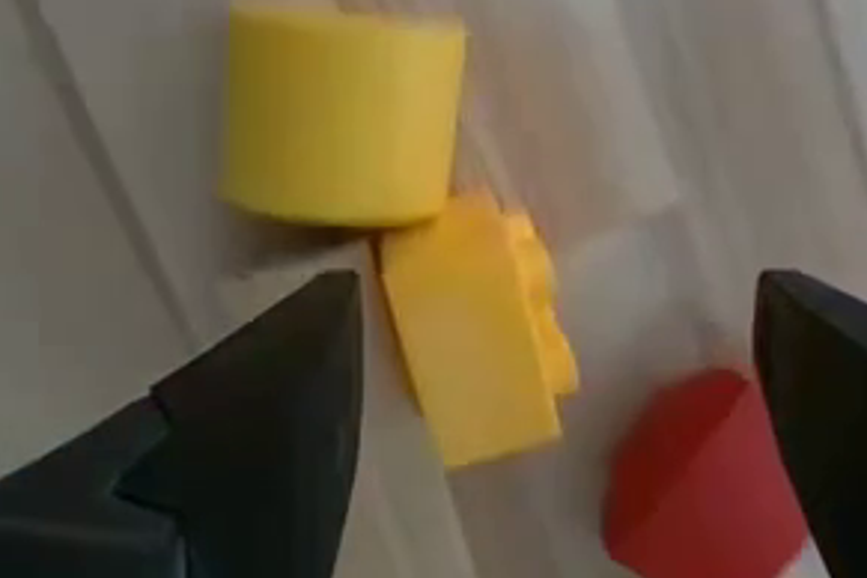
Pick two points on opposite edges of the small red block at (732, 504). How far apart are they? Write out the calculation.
Physical span ≈ 3.4 cm
Edges: (628, 432), (798, 549)
Apparent span = √((798 - 628)² + (549 - 432)²) = 206 px
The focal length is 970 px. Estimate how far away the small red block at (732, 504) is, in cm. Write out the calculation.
Depth = focal length × physical span / apparent span = 970 × 3.4 / 206 = 16.0 cm
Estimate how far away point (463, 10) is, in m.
0.151
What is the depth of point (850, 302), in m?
0.096
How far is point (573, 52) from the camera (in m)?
0.155
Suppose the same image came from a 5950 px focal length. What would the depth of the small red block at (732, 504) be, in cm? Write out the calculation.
Depth = focal length × physical span / apparent span = 5950 × 3.4 / 206 = 98.2 cm
